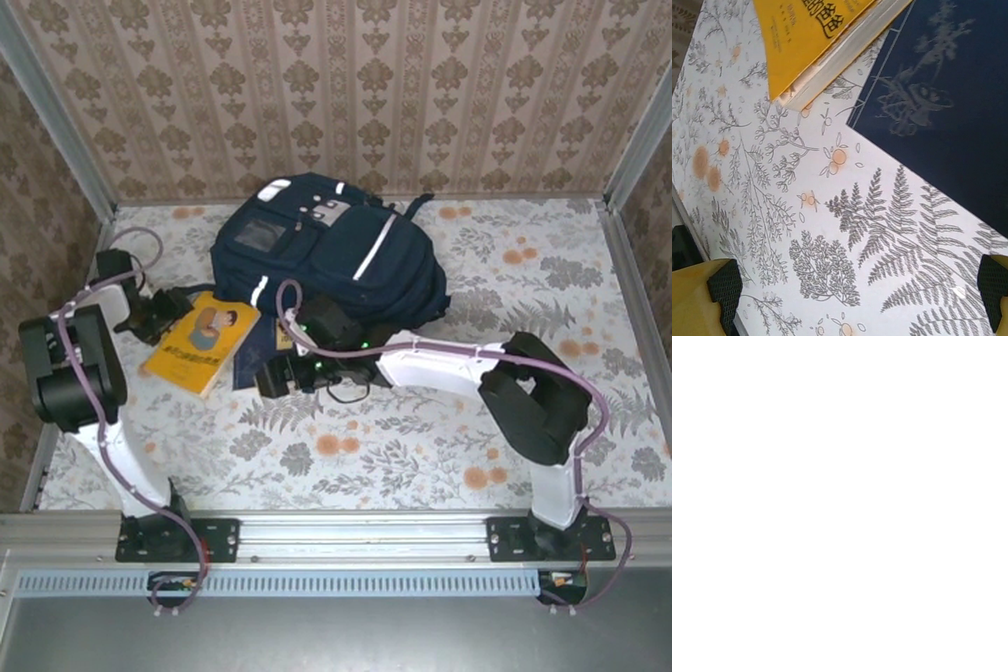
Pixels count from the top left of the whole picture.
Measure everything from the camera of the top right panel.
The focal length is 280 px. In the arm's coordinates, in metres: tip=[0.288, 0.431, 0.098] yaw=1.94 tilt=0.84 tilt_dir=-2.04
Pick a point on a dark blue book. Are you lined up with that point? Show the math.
Dark blue book: pixel (969, 99)
Spot straight below the gripper: (944, 242)
Error right in the image ~ 0.023 m
Error up in the image ~ 0.074 m
Image right, in the arm's axes = (cos(yaw), sin(yaw)) = (cos(1.94), sin(1.94)) = (-0.361, 0.933)
Image up, in the arm's axes = (-sin(yaw), cos(yaw)) = (-0.933, -0.361)
Move = error right * image right + error up * image up = 0.023 * (-0.361, 0.933) + 0.074 * (-0.933, -0.361) = (-0.077, -0.005) m
Goal = tip + move = (0.288, 0.431) + (-0.077, -0.005) = (0.211, 0.426) m
Length of the move = sqrt((-0.077)**2 + (-0.005)**2) = 0.077 m
Lined up (within 0.02 m)? 0.077 >= 0.02, so no
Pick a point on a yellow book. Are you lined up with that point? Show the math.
Yellow book: pixel (812, 21)
Spot straight below the gripper: (944, 242)
Error right in the image ~ -0.075 m
Error up in the image ~ 0.155 m
Image right, in the arm's axes = (cos(yaw), sin(yaw)) = (cos(1.94), sin(1.94)) = (-0.361, 0.933)
Image up, in the arm's axes = (-sin(yaw), cos(yaw)) = (-0.933, -0.361)
Move = error right * image right + error up * image up = -0.075 * (-0.361, 0.933) + 0.155 * (-0.933, -0.361) = (-0.118, -0.126) m
Goal = tip + move = (0.288, 0.431) + (-0.118, -0.126) = (0.170, 0.305) m
Length of the move = sqrt((-0.118)**2 + (-0.126)**2) = 0.173 m
Lined up (within 0.02 m)? 0.173 >= 0.02, so no
